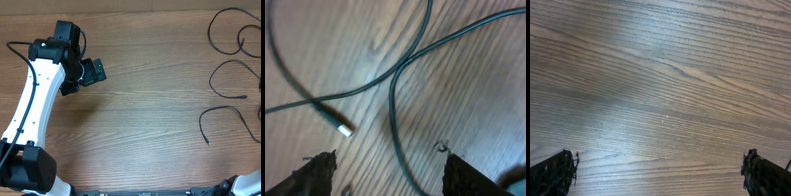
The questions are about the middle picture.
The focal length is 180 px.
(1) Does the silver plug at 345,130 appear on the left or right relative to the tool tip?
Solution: Left, as far as I can tell.
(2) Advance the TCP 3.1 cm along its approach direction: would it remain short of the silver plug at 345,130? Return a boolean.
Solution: True
